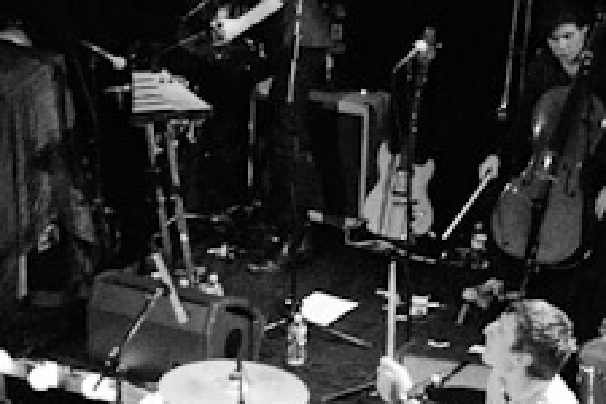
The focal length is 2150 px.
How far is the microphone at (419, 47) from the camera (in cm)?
928.1
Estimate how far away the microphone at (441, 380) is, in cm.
709.4
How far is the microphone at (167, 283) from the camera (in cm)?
956.2
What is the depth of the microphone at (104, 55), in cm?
961.7
